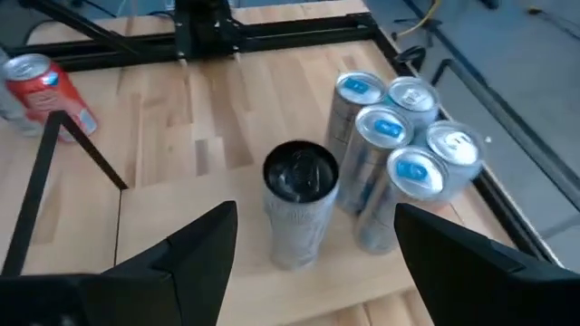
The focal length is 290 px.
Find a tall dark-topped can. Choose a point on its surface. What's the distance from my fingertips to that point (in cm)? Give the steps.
Where the fingertips would meet: pixel (324, 213), depth ≈ 10.9 cm
Tall dark-topped can: pixel (299, 213), depth ≈ 20.6 cm
Forward = object depth − fingertip depth = 20.6 − 10.9 = 9.7 cm
Right of the fingertips ≈ -0.8 cm
Down from the fingertips ≈ 1.7 cm
Distance = √(forward² + right² + down²) = √(9.7² + (-0.8)² + 1.7²) = 9.9 cm
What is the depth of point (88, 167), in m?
0.43
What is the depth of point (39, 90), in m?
0.37
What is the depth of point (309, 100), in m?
0.54
